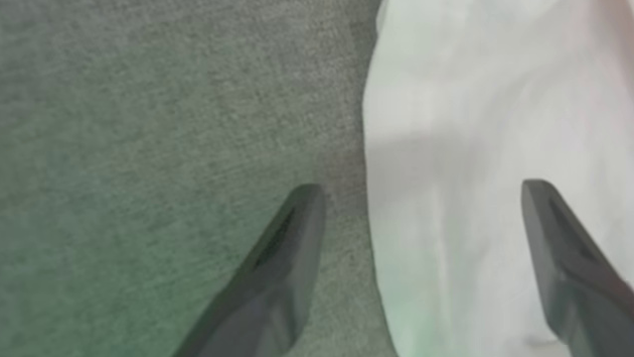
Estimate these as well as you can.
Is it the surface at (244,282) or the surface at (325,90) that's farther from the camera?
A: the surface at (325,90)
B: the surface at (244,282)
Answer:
A
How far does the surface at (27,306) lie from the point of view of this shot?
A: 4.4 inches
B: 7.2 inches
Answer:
A
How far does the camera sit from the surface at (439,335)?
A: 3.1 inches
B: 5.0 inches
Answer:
B
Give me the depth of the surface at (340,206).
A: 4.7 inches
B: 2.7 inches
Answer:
A
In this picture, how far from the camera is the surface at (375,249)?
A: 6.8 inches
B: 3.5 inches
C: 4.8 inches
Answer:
C
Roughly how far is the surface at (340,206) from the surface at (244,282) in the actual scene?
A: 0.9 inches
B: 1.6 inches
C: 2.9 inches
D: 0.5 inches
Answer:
B
